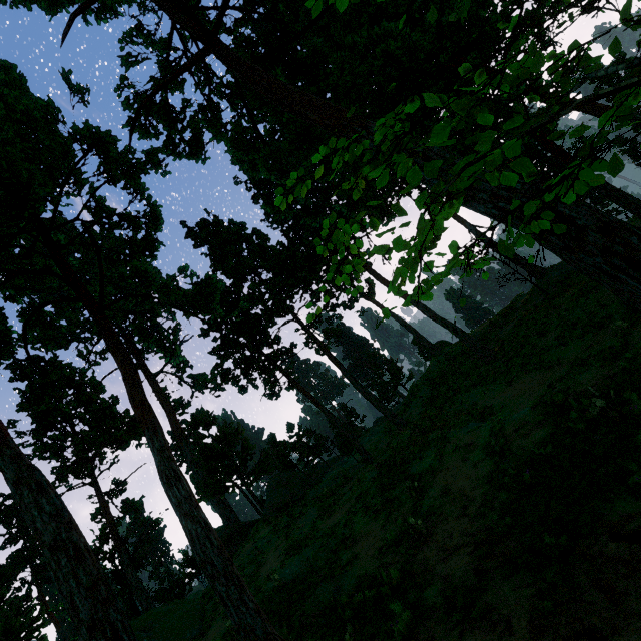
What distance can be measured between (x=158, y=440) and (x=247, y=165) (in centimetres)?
1067

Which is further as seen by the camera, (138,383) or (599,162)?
(138,383)

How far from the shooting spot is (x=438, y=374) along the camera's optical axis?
31.7m

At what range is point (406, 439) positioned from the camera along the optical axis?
75.4 ft

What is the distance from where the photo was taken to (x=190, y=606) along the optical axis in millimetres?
19266

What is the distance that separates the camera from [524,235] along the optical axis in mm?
2607

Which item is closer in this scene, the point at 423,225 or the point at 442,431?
the point at 423,225

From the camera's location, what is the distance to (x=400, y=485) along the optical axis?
15.4m

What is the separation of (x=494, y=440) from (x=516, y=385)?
759cm

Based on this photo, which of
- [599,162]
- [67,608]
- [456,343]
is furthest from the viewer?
[456,343]

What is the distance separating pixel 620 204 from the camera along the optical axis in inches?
627

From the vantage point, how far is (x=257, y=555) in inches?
836

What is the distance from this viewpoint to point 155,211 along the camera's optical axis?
1547 cm

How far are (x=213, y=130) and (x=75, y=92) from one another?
491 centimetres

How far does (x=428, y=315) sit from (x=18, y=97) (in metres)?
24.6

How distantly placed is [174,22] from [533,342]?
919 inches

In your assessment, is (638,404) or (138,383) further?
(138,383)

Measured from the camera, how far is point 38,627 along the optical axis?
87.8 ft

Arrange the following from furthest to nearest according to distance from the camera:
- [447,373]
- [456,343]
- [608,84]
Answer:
[608,84] > [456,343] > [447,373]

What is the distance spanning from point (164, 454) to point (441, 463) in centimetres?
1146

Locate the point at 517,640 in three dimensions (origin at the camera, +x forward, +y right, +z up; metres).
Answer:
(4.63, 2.84, -4.63)

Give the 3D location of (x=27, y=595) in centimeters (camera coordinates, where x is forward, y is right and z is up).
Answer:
(5859, -5356, -5026)

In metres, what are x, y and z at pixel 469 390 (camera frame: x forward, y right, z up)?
(22.69, 10.53, -4.93)
